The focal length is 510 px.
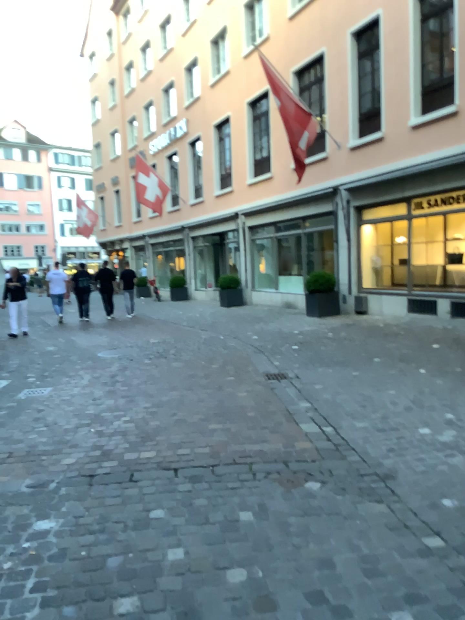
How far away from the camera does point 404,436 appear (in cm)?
381

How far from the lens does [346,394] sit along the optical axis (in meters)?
4.87

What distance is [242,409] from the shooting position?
4633 millimetres

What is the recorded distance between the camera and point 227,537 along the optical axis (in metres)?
2.45

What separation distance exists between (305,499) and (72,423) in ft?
7.86

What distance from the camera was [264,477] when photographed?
3.18 metres

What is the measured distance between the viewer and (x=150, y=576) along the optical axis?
2.16 m

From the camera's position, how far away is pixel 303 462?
3.41 meters

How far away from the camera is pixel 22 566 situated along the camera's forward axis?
7.43 feet

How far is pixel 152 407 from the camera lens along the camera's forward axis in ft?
15.8

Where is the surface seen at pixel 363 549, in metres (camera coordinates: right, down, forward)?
(0.61, 1.14, 2.35)

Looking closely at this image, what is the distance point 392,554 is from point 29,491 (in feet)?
7.01

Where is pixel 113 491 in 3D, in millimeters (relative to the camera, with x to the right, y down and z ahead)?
(-698, 1117, 3012)

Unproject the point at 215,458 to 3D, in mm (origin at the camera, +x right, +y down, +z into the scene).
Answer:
(-110, 1068, 3512)

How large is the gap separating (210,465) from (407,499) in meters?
1.25
